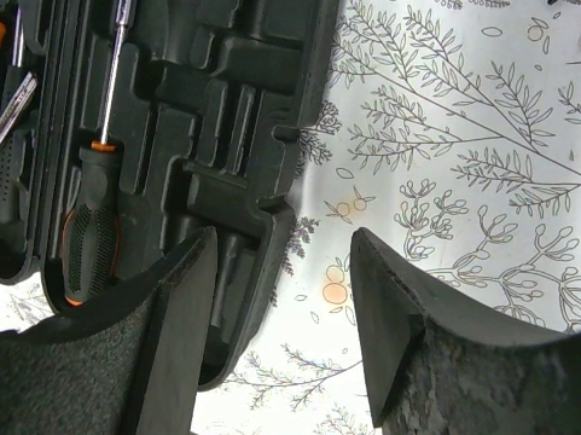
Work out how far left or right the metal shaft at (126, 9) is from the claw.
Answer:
8.4 centimetres to the left
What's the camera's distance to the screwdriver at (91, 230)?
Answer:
roughly 26.4 centimetres
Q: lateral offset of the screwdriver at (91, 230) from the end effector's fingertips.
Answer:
10.8 centimetres to the left
